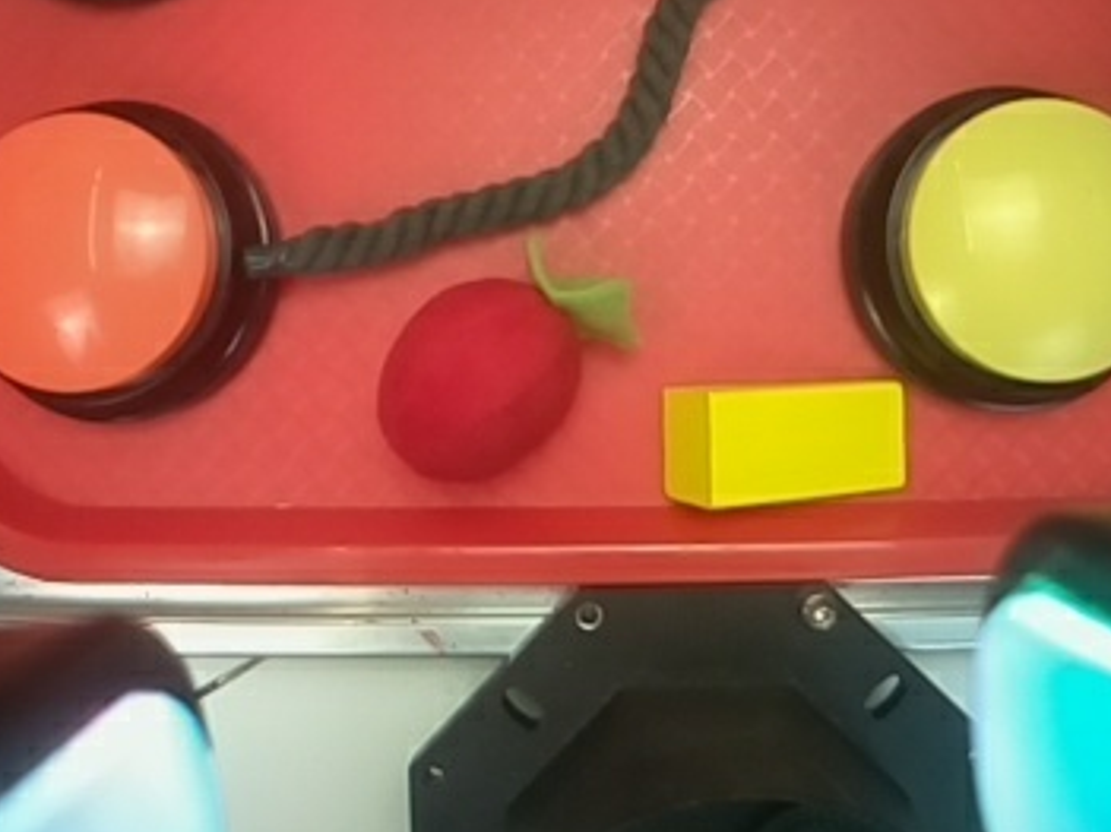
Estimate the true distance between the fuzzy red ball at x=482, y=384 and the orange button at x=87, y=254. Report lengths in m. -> 0.105
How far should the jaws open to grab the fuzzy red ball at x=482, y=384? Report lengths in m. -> 0.055
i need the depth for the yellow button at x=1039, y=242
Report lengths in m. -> 0.257
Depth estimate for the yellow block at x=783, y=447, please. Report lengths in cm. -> 27.4
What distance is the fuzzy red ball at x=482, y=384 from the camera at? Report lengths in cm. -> 25.2
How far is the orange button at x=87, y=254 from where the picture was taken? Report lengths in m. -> 0.256
